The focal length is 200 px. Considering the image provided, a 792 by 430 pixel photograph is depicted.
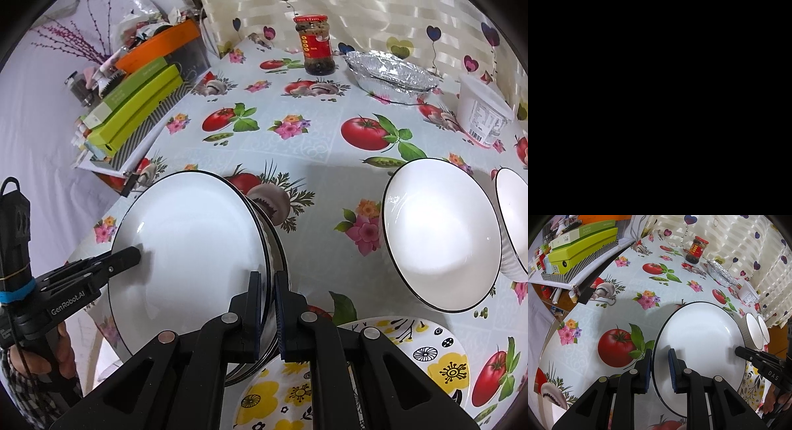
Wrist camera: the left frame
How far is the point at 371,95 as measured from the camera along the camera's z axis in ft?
0.835

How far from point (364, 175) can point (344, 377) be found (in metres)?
0.201

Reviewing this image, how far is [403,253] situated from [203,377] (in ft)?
0.593

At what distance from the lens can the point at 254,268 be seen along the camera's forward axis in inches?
5.22

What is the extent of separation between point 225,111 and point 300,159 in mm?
203

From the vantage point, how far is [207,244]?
0.511 feet

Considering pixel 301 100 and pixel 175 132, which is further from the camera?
pixel 175 132

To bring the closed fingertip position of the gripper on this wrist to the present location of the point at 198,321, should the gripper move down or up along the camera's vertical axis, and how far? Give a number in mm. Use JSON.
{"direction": "down", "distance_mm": 43}

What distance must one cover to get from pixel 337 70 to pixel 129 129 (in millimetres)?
484

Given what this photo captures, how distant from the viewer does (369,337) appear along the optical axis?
0.061 m

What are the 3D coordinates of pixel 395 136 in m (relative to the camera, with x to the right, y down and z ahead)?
(0.173, -0.115, 0.207)

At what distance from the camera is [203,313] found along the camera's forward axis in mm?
148

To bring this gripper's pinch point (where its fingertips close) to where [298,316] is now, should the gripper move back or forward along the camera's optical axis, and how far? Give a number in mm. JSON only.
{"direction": "back", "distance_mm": 52}

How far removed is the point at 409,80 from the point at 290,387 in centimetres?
37.5

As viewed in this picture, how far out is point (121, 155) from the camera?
0.369 meters

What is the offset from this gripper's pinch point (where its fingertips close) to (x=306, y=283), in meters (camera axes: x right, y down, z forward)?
(0.037, 0.014, 0.039)

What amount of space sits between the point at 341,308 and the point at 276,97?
33.3cm

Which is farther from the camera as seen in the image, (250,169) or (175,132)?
(175,132)

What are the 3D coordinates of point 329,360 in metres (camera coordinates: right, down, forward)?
(0.021, 0.044, 0.052)

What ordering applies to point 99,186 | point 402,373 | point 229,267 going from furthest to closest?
1. point 99,186
2. point 229,267
3. point 402,373

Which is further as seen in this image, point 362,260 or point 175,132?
point 175,132

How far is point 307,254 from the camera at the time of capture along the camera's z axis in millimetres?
179

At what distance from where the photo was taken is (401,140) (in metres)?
0.202

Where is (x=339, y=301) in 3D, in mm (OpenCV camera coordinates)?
(64, 64, 153)

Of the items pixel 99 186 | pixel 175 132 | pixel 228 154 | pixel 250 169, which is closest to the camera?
pixel 250 169

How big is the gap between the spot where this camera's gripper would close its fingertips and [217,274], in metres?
0.042

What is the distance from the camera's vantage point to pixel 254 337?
0.070 m
